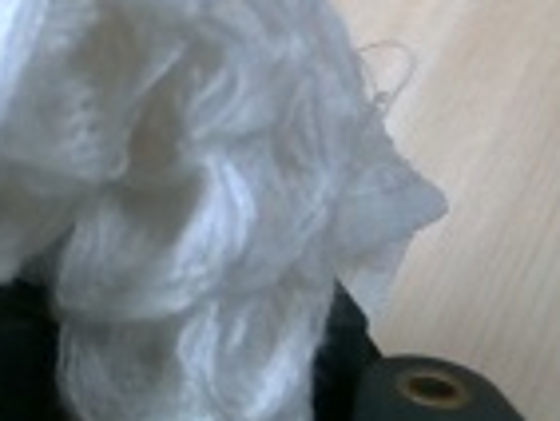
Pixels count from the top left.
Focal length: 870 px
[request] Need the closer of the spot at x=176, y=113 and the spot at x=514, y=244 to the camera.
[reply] the spot at x=176, y=113
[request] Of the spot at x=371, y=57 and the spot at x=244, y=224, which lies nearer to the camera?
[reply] the spot at x=244, y=224
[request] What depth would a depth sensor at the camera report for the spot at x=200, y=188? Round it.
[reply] around 7 centimetres
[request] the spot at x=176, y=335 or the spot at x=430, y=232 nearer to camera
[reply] the spot at x=176, y=335
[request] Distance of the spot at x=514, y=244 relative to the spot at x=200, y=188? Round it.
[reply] around 13 centimetres
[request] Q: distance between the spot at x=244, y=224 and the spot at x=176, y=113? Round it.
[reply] around 1 centimetre
